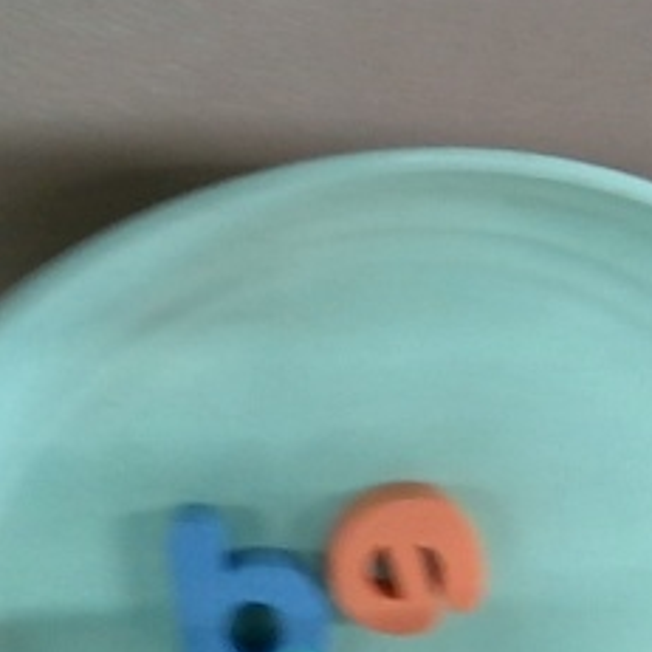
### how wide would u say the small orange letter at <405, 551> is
26 millimeters

